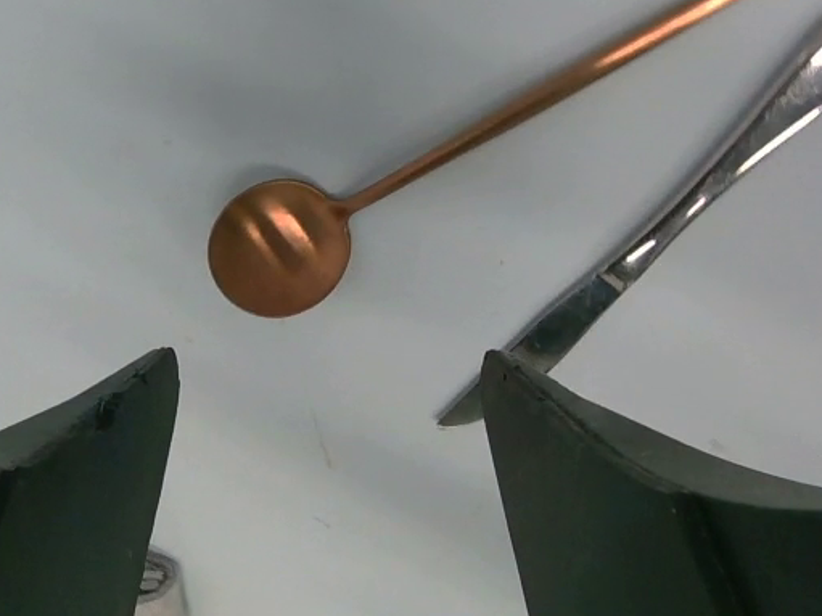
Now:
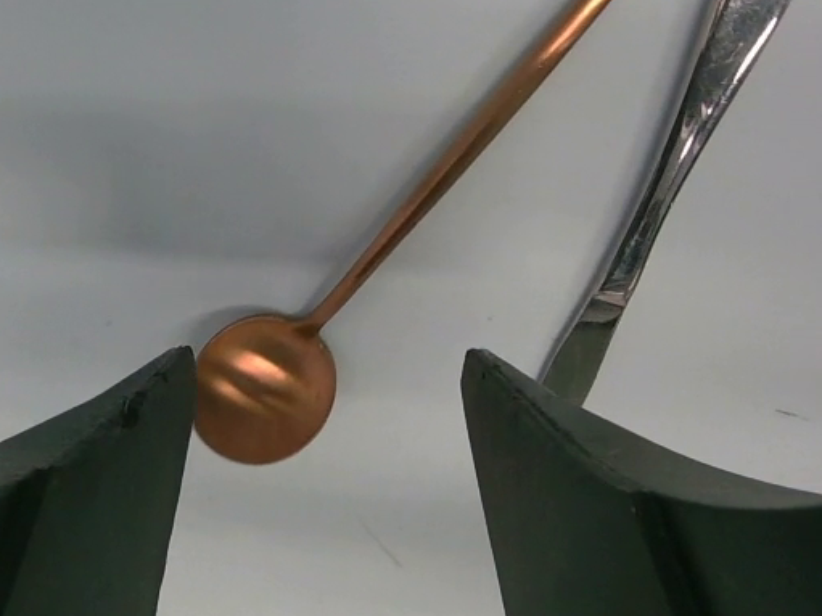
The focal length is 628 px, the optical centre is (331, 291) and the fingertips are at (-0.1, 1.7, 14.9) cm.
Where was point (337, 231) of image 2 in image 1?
[392, 136]
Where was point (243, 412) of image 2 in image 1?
[257, 258]
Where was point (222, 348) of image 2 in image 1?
[262, 196]
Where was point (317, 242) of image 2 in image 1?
[369, 139]
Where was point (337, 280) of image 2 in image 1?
[379, 177]
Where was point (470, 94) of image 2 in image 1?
[552, 58]
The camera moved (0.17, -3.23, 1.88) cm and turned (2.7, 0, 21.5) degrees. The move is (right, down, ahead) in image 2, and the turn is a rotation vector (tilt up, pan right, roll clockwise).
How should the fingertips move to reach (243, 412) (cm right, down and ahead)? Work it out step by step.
In image 1: (257, 258)
Lens distortion: small
Without the rotation = (257, 258) rotated by (-2.7, 0, -21.5) degrees = (256, 316)
Disparity in y = 316 - 412 = -96 px
Pixels from centre = 316 - 291 = 25 px
Depth = (focal length × move down - pixels from centre × move ahead) / disparity = (628 × (-3.23) - 25 × 1.88) / (-96) = (-2028.44 - 47) / (-96) = -2075.44 / (-96) = 21.6 cm
Right of the camera = (x - centre x) × depth / focal length = (243 - 331) × 21.6 / 628 = -3.0 cm
Down from the camera = (y - centre y) × depth / focal length = (412 - 291) × 21.6 / 628 = 4.2 cm
Offset = (right, down, depth) - fingertips = (-3.0, 4.2, 21.6) - (-0.1, 1.7, 14.9) = (-2.9, 2.5, 6.7) cm
Between the fingers? no
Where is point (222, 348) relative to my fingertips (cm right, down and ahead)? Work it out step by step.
In image 1: (262, 196)
Lens distortion: small
Without the rotation = (262, 196) rotated by (-2.7, 0, -21.5) degrees = (238, 257)
Disparity in y = 257 - 348 = -91 px
Pixels from centre = 257 - 291 = -34 px
Depth = (focal length × move down - pixels from centre × move ahead) / disparity = (628 × (-3.23) - (-34) × 1.88) / (-91) = (-2028.44 - (-63.92)) / (-91) = -1964.52 / (-91) = 21.6 cm
Right of the camera = (x - centre x) × depth / focal length = (222 - 331) × 21.6 / 628 = -3.7 cm
Down from the camera = (y - centre y) × depth / focal length = (348 - 291) × 21.6 / 628 = 2.0 cm
Offset = (right, down, depth) - fingertips = (-3.7, 2.0, 21.6) - (-0.1, 1.7, 14.9) = (-3.6, 0.3, 6.7) cm
Between the fingers? no
